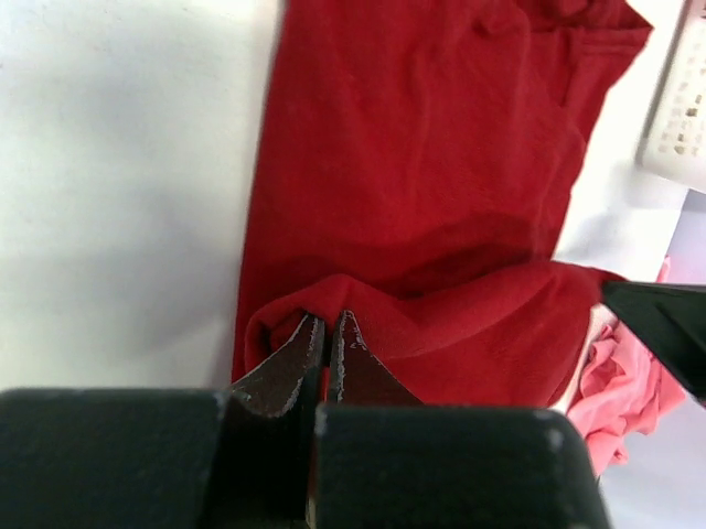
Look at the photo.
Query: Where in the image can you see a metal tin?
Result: The camera can't see the metal tin from here.
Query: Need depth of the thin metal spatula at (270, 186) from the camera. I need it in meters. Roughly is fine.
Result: The camera can't see the thin metal spatula from here.
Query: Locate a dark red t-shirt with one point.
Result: (419, 165)
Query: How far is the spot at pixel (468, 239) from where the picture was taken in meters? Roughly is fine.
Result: Roughly 0.25 meters.
